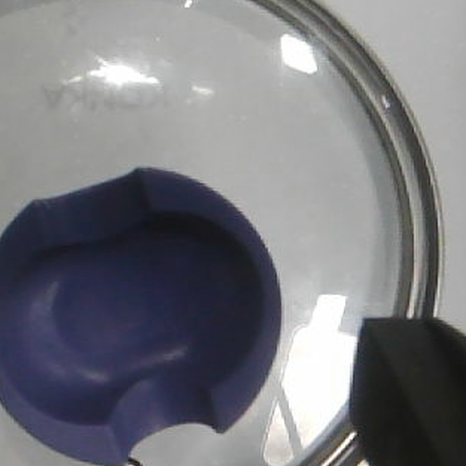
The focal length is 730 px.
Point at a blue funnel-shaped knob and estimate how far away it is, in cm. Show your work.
Location: (131, 307)
Opposite edges: (88, 188), (162, 428)
Size in the image = √((162 − 88)² + (428 − 188)²) = 251 px
Actual size ≈ 5.2 cm
Depth = focal length × actual size / size in the image = 730 × 5.2 / 251 = 15.1 cm
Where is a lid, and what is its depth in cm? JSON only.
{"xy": [66, 61], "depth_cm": 20.0}
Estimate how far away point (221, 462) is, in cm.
21.3
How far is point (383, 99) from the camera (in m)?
0.200
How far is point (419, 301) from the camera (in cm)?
20.7
